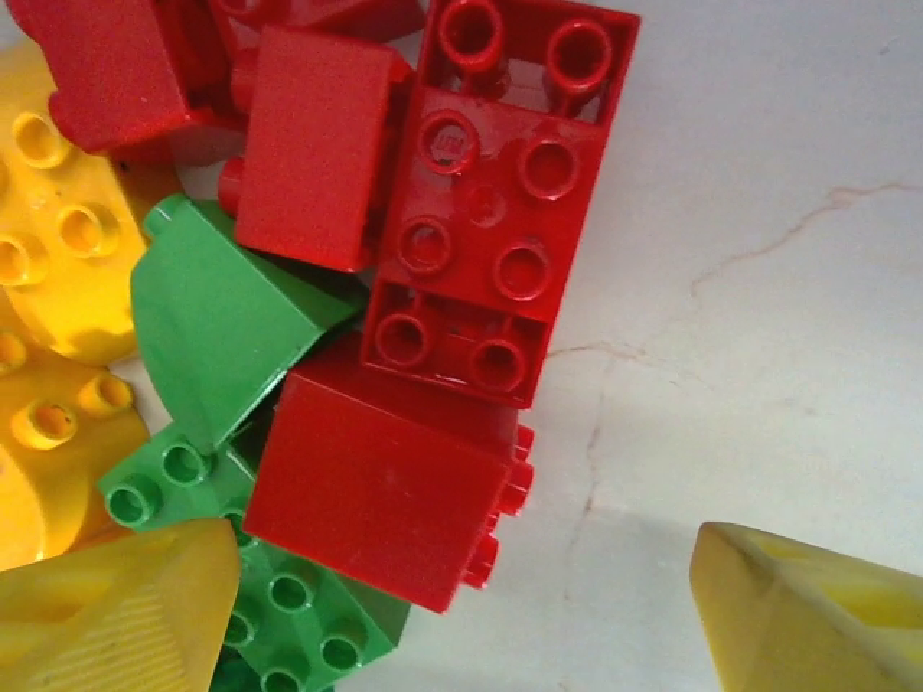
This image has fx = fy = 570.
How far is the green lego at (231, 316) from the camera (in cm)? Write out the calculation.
Actual span ≈ 3.1 cm
Endpoints: (146, 226), (284, 372)
Span in the image = √((284 - 146)² + (372 - 226)²) = 201 px
Depth = focal length · actual span / span in the image = 570 · 3.1 / 201 = 8.8 cm
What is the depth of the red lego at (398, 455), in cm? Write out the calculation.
Actual span ≈ 3.5 cm
Endpoints: (347, 574), (428, 386)
Span in the image = √((428 - 347)² + (574 - 386)²) = 205 px
Depth = focal length · actual span / span in the image = 570 · 3.5 / 205 = 9.7 cm
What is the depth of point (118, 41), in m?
0.080
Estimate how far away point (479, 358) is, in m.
0.094
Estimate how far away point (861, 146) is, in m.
0.098
